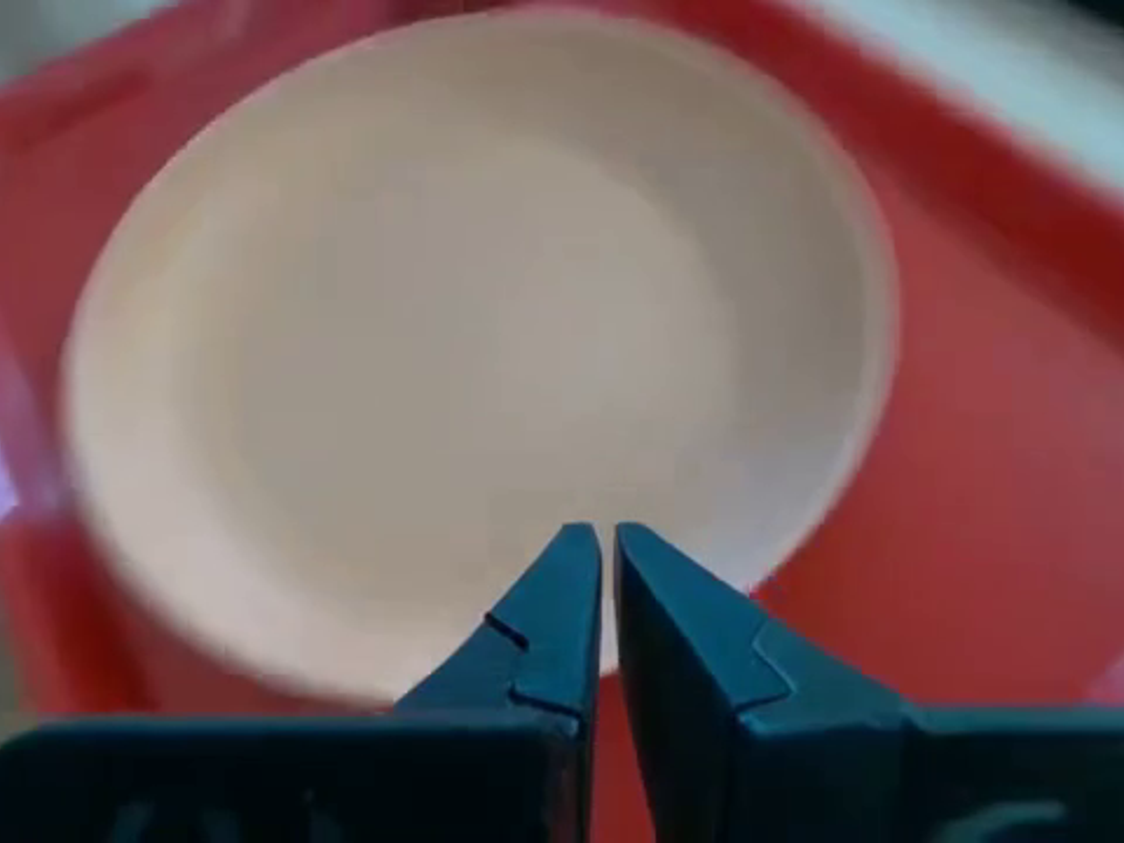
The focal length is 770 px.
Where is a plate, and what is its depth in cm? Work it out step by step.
Pixel: (476, 352)
Edge pixels: (73, 467), (874, 210)
Size in the image = √((874 − 73)² + (467 − 210)²) = 841 px
Actual size ≈ 26.4 cm
Distance = focal length × actual size / size in the image = 770 × 26.4 / 841 = 24.2 cm
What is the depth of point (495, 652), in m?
0.068
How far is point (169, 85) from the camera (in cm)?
35.2
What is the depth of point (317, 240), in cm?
29.6
